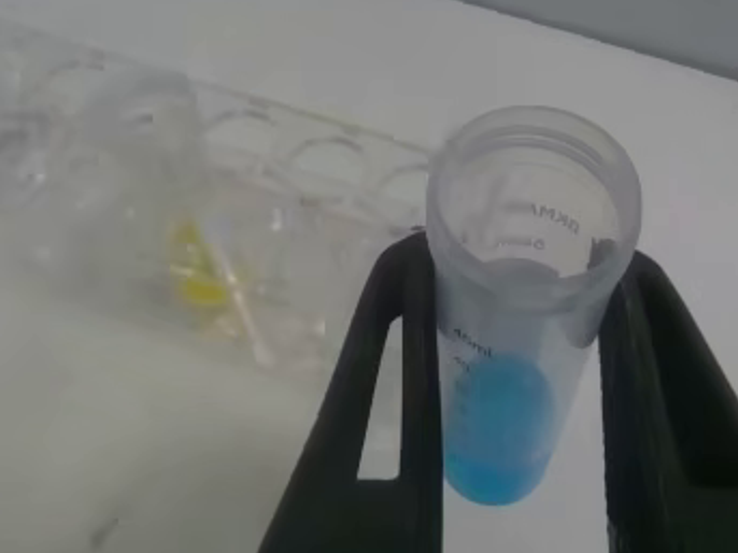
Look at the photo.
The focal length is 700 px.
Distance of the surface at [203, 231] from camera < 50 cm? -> yes
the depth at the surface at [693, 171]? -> approximately 34.8 cm
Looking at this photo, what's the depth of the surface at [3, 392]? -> approximately 30.3 cm
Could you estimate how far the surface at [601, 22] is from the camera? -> approximately 39.3 cm
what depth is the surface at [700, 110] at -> approximately 37.0 cm
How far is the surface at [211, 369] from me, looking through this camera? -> approximately 30.2 cm
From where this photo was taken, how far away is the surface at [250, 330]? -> approximately 29.5 cm
